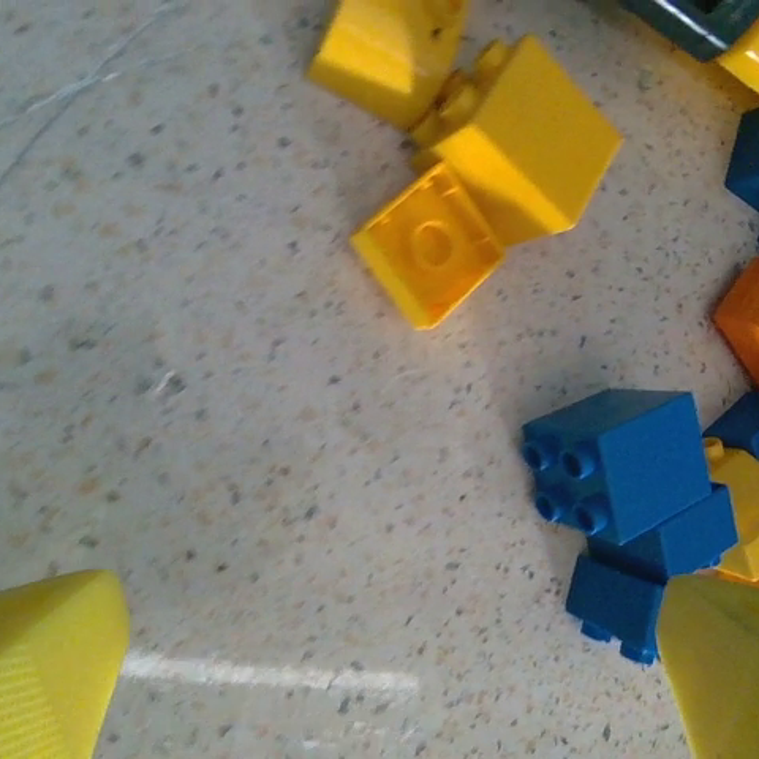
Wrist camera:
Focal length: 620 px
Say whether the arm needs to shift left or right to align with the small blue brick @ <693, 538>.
right
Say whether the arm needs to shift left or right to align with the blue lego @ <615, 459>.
right
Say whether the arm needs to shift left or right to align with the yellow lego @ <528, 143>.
right
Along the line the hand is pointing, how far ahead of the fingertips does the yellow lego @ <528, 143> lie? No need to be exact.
4 in
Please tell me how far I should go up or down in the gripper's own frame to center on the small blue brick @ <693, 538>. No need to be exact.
down: 2 in
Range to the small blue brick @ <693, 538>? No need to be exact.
7 in
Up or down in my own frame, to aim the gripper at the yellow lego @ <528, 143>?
up
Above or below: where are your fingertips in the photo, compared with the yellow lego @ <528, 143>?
below
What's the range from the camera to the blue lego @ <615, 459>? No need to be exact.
6 in
